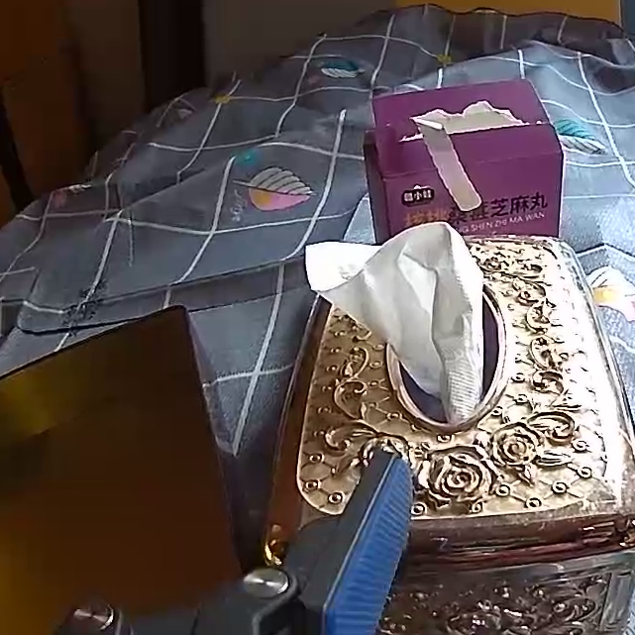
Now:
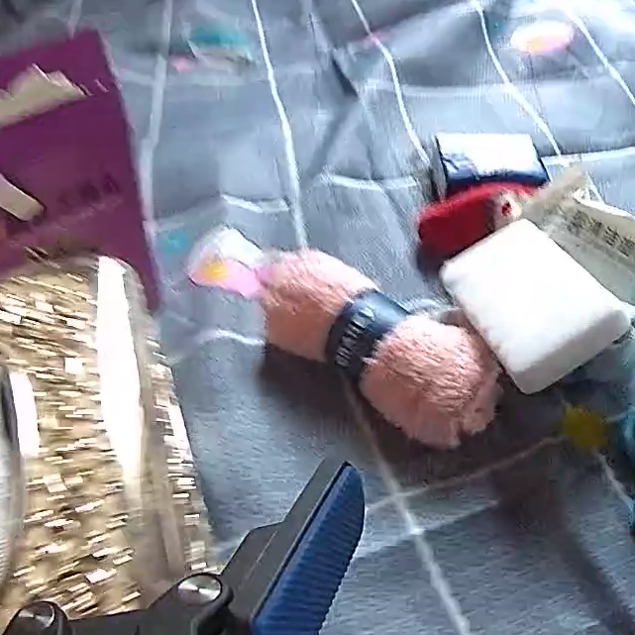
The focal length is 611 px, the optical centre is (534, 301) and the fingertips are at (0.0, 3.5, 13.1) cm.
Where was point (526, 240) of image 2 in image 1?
out of view
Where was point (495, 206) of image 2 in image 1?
out of view
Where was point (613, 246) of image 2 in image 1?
out of view
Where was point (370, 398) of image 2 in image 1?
out of view
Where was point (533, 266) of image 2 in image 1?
out of view
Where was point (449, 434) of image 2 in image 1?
out of view
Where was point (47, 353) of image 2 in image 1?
[523, 289]
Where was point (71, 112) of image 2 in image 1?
[517, 134]
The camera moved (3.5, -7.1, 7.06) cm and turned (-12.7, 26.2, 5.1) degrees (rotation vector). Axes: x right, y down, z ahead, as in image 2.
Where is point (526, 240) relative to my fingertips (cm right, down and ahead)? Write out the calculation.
Same point in image 1: out of view, so can't triangulate
Depth by eye ≈ 31.5 cm
Right of the camera = (x - centre x) × depth / focal length = (526 - 534) × 31.5 / 611 = -0.4 cm
Down from the camera = (y - centre y) × depth / focal length = (240 - 301) × 31.5 / 611 = -3.1 cm
From the fingertips = (right, down, depth) - fingertips = (-0.4, -3.1, 31.5) - (0.0, 3.5, 13.1) = (-0.4, -6.6, 18.4) cm
Would the fingertips close on that exact spot? no
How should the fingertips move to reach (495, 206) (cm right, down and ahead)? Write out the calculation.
Same point in image 1: out of view, so can't triangulate
Depth by eye ≈ 36.3 cm
Right of the camera = (x - centre x) × depth / focal length = (495 - 534) × 36.3 / 611 = -2.3 cm
Down from the camera = (y - centre y) × depth / focal length = (206 - 301) × 36.3 / 611 = -5.6 cm
From the fingertips = (right, down, depth) - fingertips = (-2.3, -5.6, 36.3) - (0.0, 3.5, 13.1) = (-2.3, -9.1, 23.2) cm
Would the fingertips close on that exact spot? no
